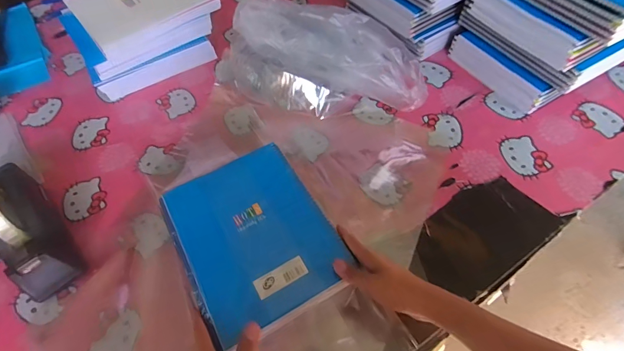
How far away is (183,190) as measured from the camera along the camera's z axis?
565 millimetres

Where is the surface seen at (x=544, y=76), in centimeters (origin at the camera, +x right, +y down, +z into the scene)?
(41.1, -17.7, 66.9)

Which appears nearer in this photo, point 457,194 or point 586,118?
point 457,194

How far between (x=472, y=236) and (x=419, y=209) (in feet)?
0.28

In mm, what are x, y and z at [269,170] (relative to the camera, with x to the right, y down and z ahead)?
(-69, -8, 580)

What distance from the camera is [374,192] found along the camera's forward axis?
2.069 feet

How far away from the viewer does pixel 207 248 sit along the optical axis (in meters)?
0.51

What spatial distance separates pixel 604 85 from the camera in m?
0.78

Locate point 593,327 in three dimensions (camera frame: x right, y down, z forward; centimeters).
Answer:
(101.7, 54.9, 144.0)

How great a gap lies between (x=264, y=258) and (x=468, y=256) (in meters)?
0.31

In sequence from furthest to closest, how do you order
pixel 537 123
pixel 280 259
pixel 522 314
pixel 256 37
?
pixel 522 314
pixel 537 123
pixel 256 37
pixel 280 259

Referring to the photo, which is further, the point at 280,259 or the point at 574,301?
the point at 574,301

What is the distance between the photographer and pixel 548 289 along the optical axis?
1495 millimetres

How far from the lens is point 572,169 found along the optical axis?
0.66 m

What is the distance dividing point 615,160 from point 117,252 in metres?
0.86

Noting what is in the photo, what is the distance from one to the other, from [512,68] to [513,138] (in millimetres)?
139

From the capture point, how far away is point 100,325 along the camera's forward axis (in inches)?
20.14

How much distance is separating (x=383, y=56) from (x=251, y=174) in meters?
0.34

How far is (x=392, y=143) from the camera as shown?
0.69m

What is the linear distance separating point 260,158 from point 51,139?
18.23 inches

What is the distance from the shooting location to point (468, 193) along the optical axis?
633mm

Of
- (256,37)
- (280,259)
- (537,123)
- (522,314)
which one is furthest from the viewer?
(522,314)

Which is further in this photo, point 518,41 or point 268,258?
point 518,41
